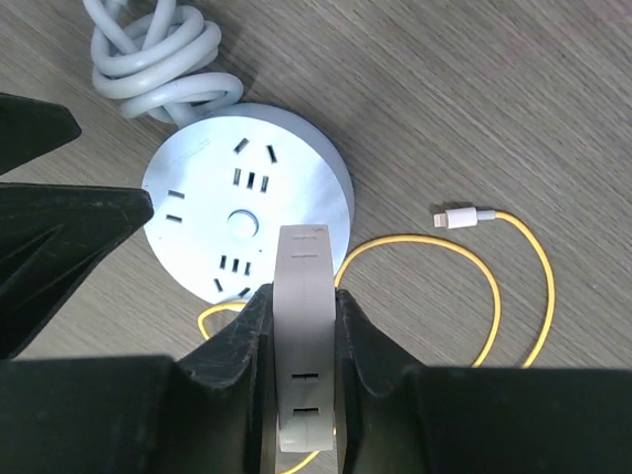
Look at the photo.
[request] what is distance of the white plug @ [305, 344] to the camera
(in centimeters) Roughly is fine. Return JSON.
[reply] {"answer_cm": 11}
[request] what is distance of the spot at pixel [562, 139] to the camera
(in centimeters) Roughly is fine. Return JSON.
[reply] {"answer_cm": 20}
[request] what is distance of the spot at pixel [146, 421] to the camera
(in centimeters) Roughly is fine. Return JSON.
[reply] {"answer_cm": 4}
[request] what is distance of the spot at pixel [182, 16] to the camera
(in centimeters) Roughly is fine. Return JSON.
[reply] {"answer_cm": 19}
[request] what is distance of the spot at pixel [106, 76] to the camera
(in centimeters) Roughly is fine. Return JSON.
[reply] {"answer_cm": 18}
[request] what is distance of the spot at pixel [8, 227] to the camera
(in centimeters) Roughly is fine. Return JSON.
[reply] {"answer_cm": 13}
